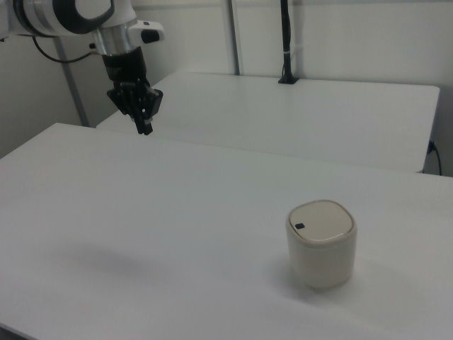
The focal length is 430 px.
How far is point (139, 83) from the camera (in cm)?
83.0
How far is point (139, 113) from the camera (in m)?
0.873
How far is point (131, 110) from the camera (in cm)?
88.1
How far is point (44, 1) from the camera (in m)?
0.661
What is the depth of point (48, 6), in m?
0.659
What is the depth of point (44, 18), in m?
0.679
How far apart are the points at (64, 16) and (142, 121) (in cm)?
27.0
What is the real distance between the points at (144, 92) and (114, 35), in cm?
12.3
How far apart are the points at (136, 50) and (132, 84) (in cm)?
6.5
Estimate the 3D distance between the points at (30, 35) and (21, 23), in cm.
2.9
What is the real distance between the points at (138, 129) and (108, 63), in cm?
15.7
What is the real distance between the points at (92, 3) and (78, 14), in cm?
3.2
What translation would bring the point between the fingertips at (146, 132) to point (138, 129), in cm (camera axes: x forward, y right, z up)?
-0.8, -1.5, 0.4
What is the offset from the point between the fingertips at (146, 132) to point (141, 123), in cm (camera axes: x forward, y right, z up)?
-0.7, -0.9, 1.7
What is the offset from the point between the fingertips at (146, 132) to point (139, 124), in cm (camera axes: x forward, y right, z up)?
-1.0, -1.1, 1.5
